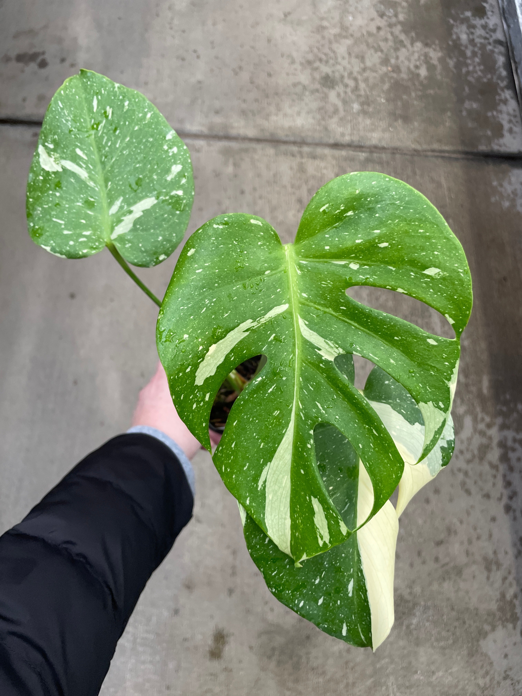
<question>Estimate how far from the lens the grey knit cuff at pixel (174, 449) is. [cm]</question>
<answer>57.0</answer>
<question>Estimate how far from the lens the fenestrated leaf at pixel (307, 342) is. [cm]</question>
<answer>37.6</answer>
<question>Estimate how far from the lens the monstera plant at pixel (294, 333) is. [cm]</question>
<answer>37.8</answer>
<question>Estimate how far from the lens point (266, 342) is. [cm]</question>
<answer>38.0</answer>
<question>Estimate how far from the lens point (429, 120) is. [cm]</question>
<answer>82.5</answer>
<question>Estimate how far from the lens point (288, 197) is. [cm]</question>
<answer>79.6</answer>
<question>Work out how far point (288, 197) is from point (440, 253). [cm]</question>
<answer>47.4</answer>
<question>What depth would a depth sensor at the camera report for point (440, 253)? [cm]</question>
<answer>34.8</answer>
